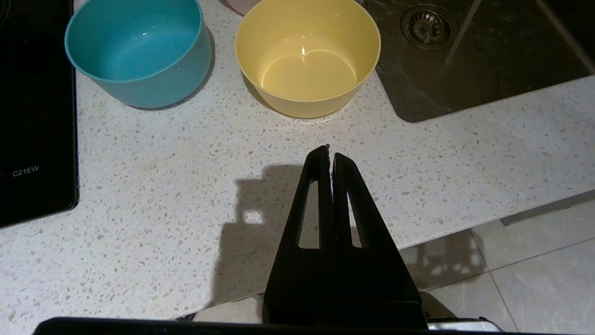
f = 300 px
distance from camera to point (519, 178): 10 inches
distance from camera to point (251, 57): 11 inches
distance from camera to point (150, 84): 10 inches
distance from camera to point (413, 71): 12 inches
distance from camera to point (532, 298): 35 inches
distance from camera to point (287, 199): 10 inches
